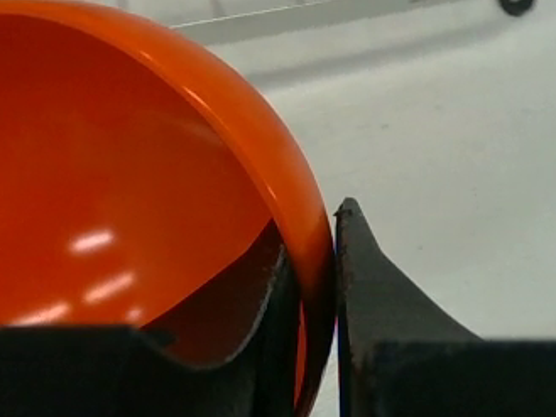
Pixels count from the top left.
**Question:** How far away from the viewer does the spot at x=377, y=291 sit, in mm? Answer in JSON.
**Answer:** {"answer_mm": 99}

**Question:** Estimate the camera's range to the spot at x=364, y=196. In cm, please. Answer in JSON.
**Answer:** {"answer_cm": 34.1}

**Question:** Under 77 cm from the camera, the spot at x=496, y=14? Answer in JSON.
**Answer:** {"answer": true}

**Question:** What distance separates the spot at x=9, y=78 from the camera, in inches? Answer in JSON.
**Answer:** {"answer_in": 6.3}

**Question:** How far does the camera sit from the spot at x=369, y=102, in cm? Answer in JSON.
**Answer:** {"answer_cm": 34.8}

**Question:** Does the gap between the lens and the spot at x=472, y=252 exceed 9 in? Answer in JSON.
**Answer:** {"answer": true}

